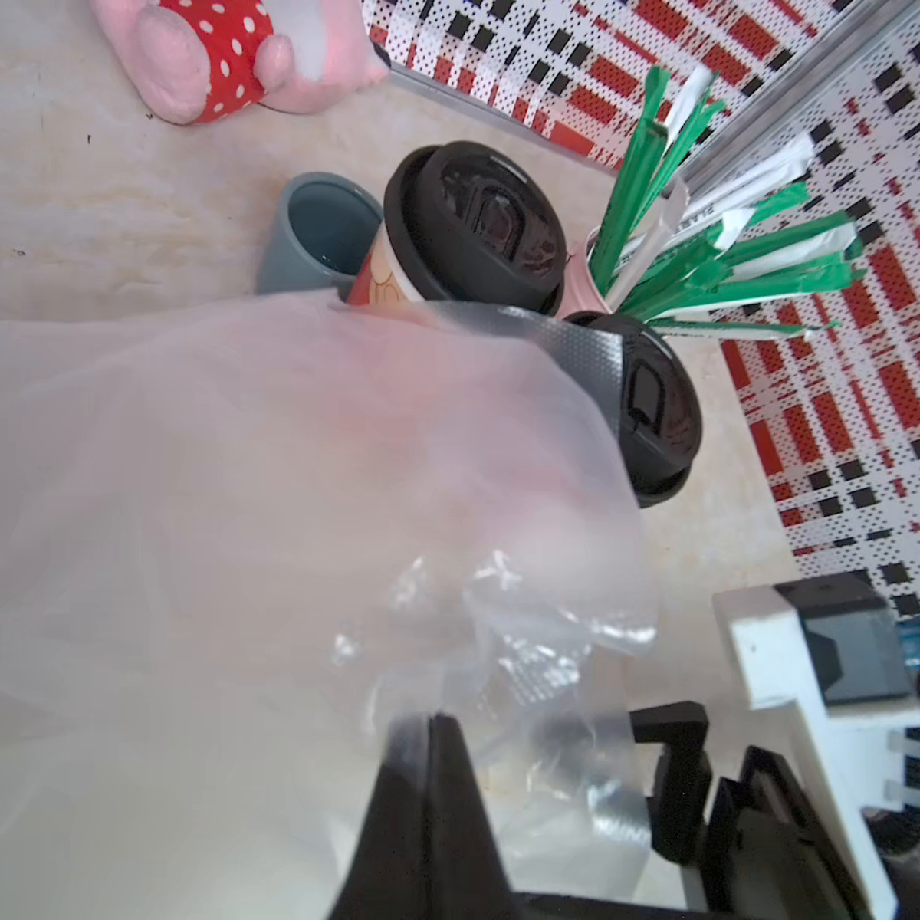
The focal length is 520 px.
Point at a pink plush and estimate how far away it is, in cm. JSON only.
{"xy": [211, 55], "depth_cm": 32.2}
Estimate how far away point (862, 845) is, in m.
0.155
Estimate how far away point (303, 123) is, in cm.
42.8
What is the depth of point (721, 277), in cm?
27.2
